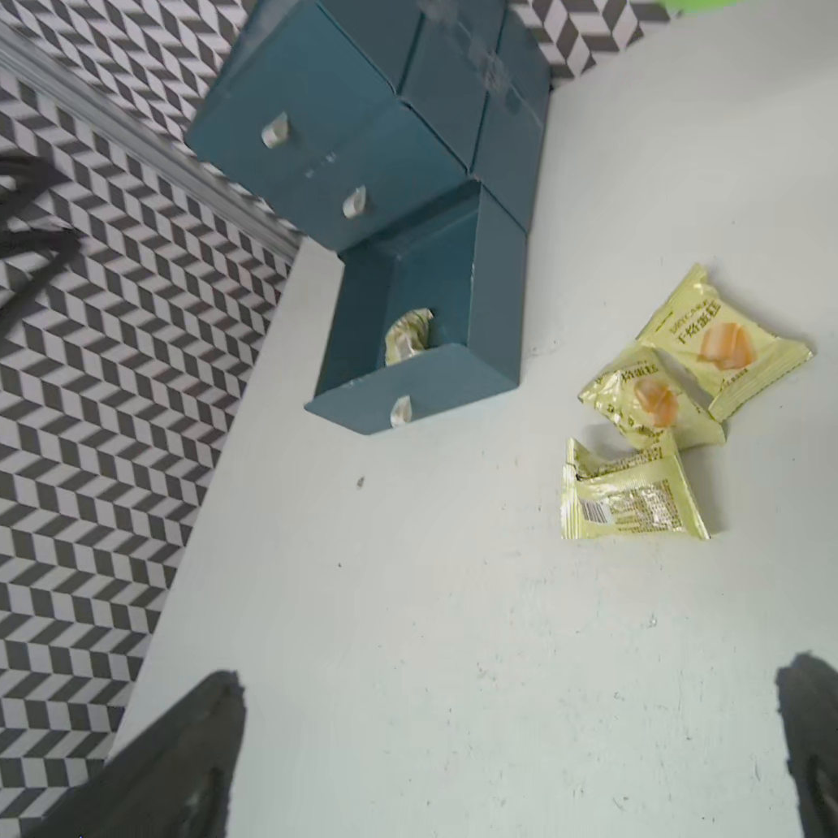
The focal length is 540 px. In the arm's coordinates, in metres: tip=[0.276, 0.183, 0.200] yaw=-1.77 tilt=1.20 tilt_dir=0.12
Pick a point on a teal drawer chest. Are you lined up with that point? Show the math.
Teal drawer chest: at (333, 107)
Going straight down, the gripper lands at: (788, 748)
Error right in the image ≈ -0.152 m
Error up in the image ≈ 0.359 m
Image right, in the arm's axes = (cos(yaw), sin(yaw)) = (cos(-1.77), sin(-1.77)) = (-0.198, -0.980)
Image up, in the arm's axes = (-sin(yaw), cos(yaw)) = (0.980, -0.198)
Move = error right × image right + error up × image up = -0.152 × (-0.198, -0.980) + 0.359 × (0.980, -0.198) = (0.382, 0.078) m
Goal = tip + move = (0.276, 0.183) + (0.382, 0.078) = (0.658, 0.261) m
Distance to move = √(0.382² + 0.078²) = 0.390 m
Lined up (within 0.02 m)? 0.390 ≥ 0.02, so no
